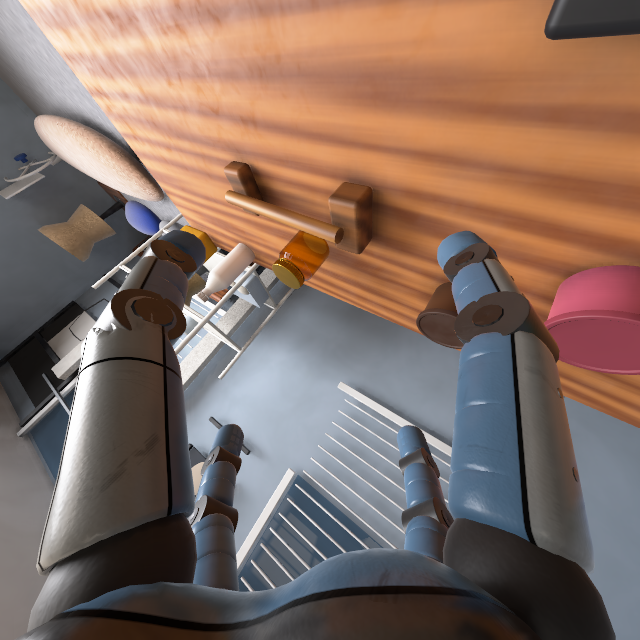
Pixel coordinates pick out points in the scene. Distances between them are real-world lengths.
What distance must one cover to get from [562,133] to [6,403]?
3.904 m

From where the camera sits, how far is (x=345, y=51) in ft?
0.815

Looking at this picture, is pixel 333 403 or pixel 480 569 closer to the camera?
pixel 480 569

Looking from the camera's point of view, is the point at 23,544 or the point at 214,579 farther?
the point at 23,544

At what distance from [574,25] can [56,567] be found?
294mm

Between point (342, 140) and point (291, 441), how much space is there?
5.764 ft

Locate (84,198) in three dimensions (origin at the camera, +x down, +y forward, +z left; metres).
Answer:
(-1.346, 2.644, 2.609)

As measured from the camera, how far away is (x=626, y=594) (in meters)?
1.093

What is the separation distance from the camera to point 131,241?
3161mm

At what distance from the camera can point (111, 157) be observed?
1522mm

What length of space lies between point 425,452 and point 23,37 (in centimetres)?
249.5

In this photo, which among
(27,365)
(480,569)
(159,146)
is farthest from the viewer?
(27,365)

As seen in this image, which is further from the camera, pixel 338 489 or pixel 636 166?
pixel 338 489

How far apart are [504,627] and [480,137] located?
0.340m

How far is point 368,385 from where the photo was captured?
1774mm

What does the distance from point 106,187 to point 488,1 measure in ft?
11.500

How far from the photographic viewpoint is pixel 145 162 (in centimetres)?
70.6

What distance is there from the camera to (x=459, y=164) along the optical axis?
0.887 feet

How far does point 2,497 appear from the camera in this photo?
1.529m

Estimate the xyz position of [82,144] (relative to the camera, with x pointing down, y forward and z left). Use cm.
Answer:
(-112.7, 153.2, 152.5)

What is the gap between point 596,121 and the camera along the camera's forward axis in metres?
0.194

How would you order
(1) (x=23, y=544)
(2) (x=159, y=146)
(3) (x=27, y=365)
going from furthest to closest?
(3) (x=27, y=365)
(1) (x=23, y=544)
(2) (x=159, y=146)

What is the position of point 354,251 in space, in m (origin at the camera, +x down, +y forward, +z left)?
(-0.118, 0.412, -0.060)
